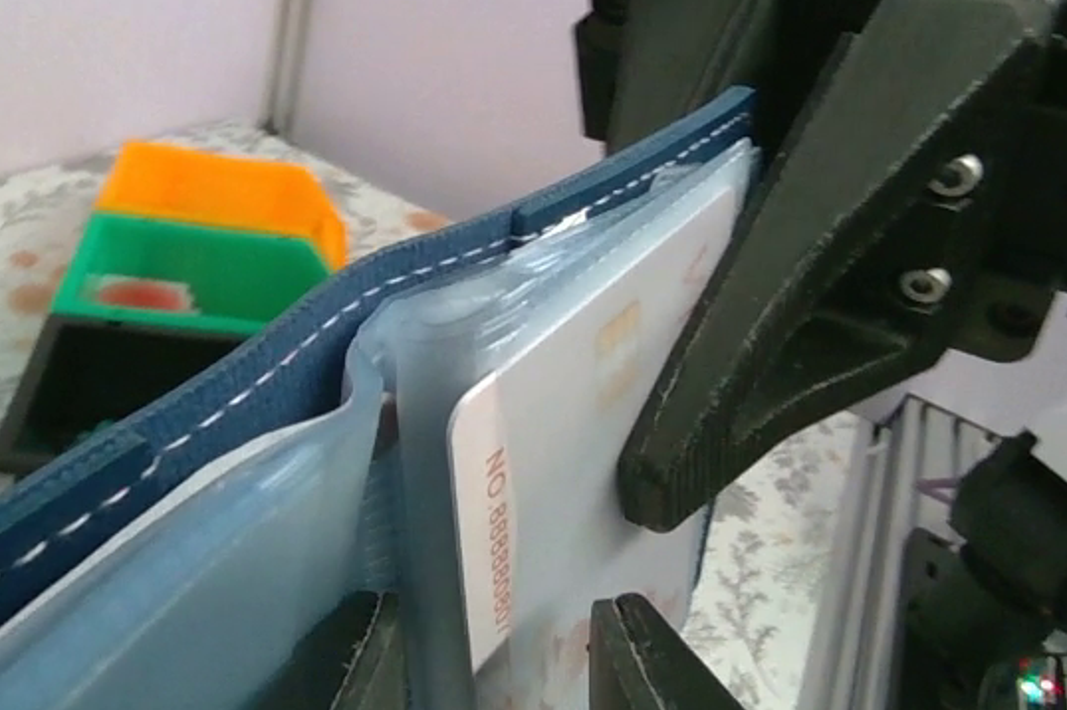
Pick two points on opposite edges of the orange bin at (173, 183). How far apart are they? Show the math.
Actual span ≈ 17.5 cm
Edges: (114, 166), (343, 224)
Span in pixels = √((343 − 114)² + (224 − 166)²) = 236 px
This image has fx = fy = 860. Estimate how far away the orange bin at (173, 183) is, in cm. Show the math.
Distance = focal length × actual span / span in pixels = 860 × 17.5 / 236 = 63.8 cm
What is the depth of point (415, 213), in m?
0.850
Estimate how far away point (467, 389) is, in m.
0.072
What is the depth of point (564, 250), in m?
0.087
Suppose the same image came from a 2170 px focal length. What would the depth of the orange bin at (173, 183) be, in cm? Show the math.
Distance = focal length × actual span / span in pixels = 2170 × 17.5 / 236 = 160.9 cm
